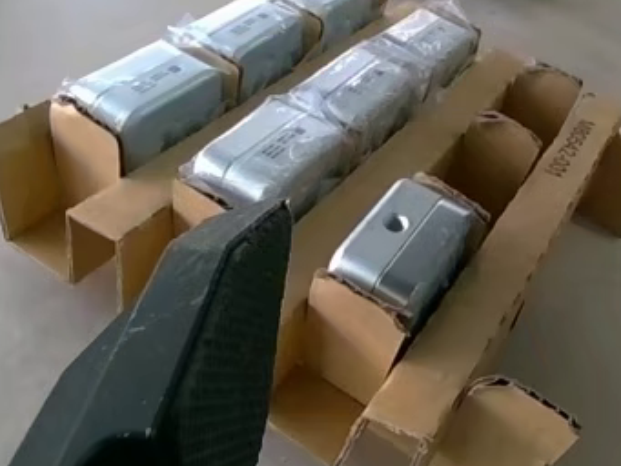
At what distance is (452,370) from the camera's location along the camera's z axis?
0.536ft

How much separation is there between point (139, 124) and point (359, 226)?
0.065 meters

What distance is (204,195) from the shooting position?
0.600ft

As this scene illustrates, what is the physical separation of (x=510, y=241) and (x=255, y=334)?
0.129 metres

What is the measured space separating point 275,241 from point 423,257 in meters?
0.082

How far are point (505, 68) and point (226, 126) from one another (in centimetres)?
11.5

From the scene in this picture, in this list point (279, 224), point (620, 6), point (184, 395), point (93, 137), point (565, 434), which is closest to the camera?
point (184, 395)

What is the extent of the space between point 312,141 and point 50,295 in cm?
8.1

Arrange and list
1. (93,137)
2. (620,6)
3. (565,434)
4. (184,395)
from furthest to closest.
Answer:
(620,6) → (93,137) → (565,434) → (184,395)

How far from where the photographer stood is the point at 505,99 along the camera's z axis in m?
0.264

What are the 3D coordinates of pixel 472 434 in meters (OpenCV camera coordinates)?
(0.037, 0.046, 0.165)

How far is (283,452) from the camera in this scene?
0.181 meters

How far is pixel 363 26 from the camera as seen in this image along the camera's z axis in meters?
0.279

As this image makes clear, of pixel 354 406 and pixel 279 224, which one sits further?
pixel 354 406

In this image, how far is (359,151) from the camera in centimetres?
21.2

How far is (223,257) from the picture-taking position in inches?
3.14

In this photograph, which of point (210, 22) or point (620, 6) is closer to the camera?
point (210, 22)

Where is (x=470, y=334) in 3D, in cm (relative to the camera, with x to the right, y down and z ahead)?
(3.9, 2.4, 17.2)

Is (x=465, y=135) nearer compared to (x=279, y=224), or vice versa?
(x=279, y=224)

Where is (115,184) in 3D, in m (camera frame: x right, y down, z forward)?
(-0.049, -0.013, 0.193)

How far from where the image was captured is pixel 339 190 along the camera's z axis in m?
0.202

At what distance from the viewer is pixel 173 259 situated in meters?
0.082

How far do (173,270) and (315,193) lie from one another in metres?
0.117
